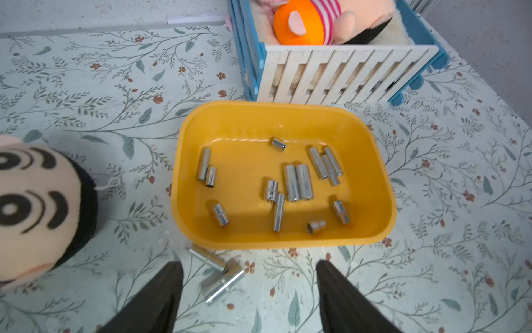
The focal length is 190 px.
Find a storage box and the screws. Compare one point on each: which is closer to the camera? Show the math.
Storage box: at (184, 138), depth ≈ 21.2 cm
Screws: at (293, 183), depth ≈ 25.5 cm
Comparison: 21.2 < 25.5
Closer: storage box
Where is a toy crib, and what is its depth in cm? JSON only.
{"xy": [330, 75], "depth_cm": 27.2}
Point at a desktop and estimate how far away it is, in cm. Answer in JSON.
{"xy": [86, 86], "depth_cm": 29.3}
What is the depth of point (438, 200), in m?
0.288
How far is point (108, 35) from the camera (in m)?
0.345
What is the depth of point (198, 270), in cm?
21.4
